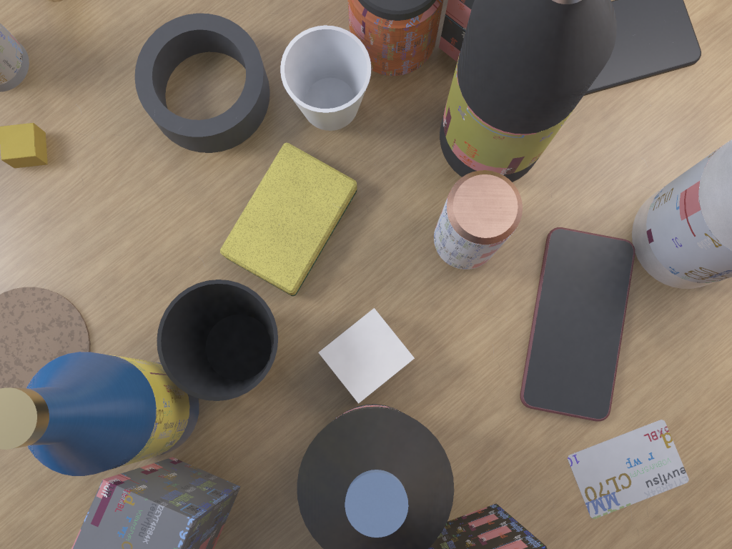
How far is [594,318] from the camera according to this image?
739mm

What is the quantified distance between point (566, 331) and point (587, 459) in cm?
10.5

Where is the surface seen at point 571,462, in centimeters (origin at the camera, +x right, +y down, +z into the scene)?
(16.7, 15.3, 73.1)

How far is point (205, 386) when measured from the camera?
0.669 meters

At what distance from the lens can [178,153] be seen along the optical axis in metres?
0.767

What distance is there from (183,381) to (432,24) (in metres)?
0.330

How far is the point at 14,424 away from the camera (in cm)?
44.0

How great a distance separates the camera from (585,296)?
741mm

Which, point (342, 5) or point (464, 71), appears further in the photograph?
point (342, 5)

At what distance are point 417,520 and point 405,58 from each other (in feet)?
1.327

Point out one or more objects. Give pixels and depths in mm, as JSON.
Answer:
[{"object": "card", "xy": [627, 469], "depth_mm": 730}, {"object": "block", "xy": [23, 145], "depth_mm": 739}]

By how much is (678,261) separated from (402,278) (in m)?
0.219

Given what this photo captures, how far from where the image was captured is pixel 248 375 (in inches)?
29.05

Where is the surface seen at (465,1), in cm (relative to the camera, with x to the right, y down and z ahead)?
(7.3, -20.2, 66.6)

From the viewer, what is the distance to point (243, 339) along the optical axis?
0.742m

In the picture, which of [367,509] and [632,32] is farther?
[632,32]

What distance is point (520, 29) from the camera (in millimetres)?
502

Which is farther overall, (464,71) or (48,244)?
(48,244)
